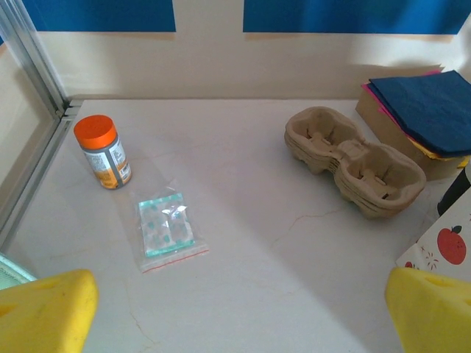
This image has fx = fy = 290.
Query: If you rotated the image a half turn, which side of the cardboard carrier at 355,159 would the orange-capped bottle at 104,151 be on, right or left?
Result: Right
Query: To make the cardboard carrier at 355,159 bump the orange-capped bottle at 104,151 by a sideways shove, should the shove go leftward or rightward, as the camera sees it?
Result: Leftward
